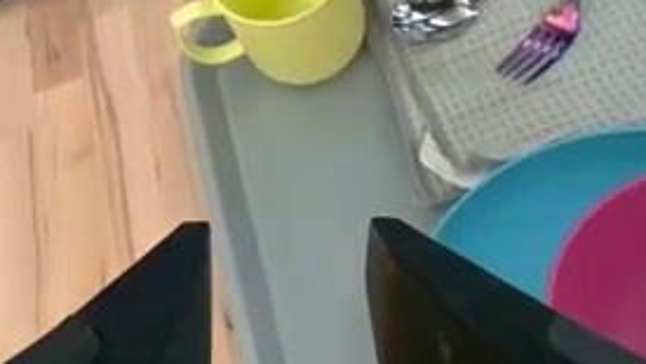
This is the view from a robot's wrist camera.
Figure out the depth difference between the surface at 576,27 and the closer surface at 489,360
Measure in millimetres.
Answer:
407 millimetres
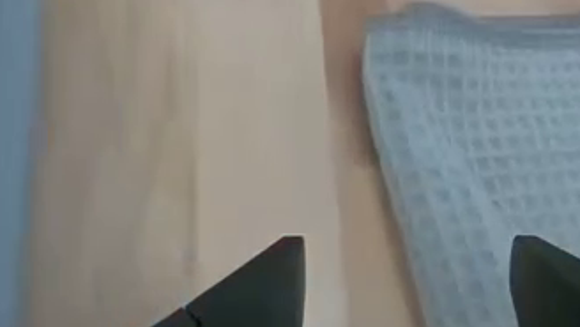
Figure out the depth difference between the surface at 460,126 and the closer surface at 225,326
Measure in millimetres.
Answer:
131 millimetres
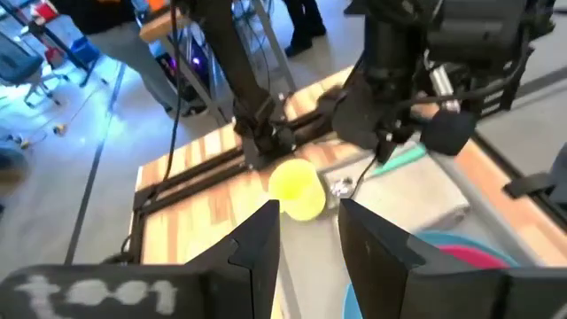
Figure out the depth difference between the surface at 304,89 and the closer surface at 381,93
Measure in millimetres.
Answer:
495 millimetres
